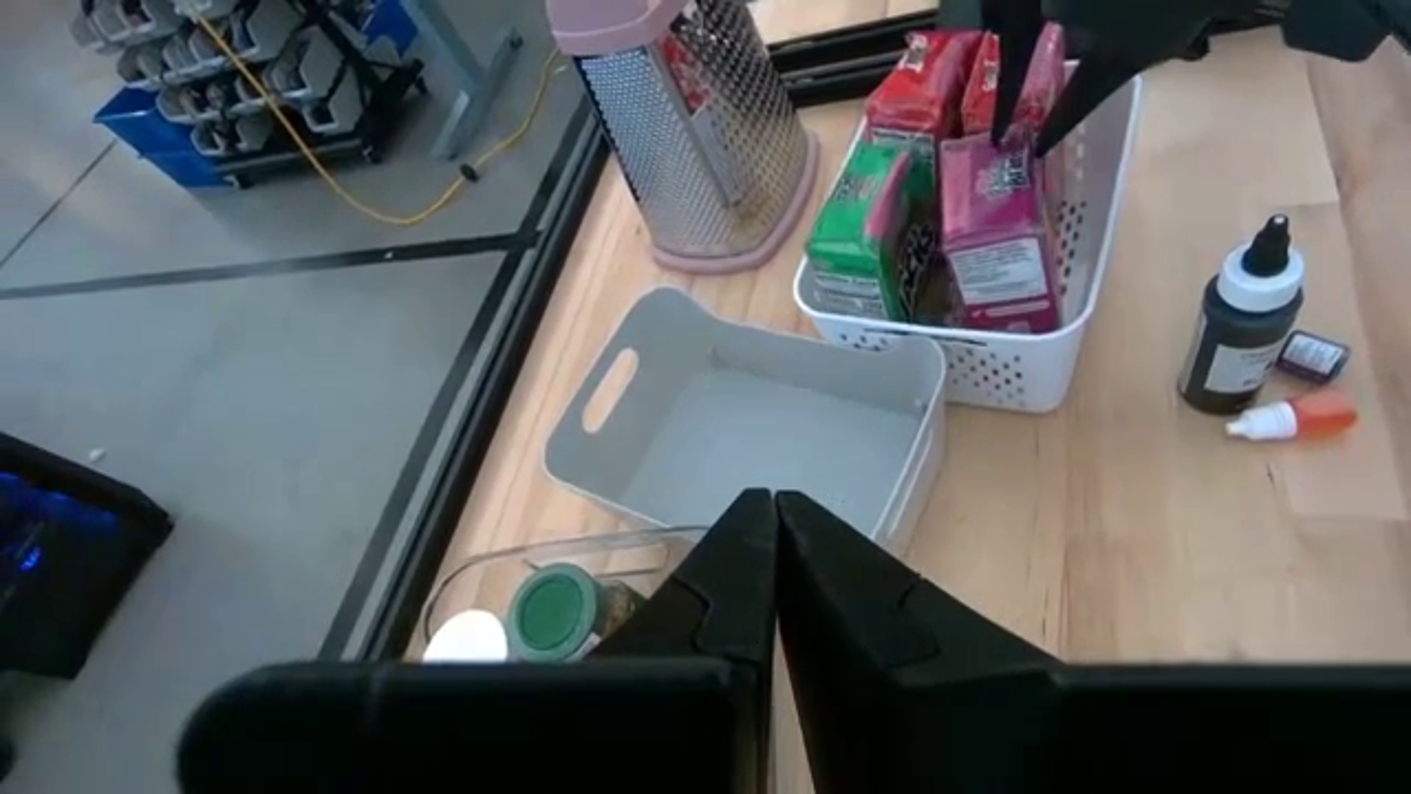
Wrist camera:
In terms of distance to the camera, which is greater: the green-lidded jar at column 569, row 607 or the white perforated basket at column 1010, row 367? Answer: the white perforated basket
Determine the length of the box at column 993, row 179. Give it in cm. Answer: approximately 9.5 cm
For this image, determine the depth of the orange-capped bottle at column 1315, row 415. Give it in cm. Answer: approximately 33.2 cm
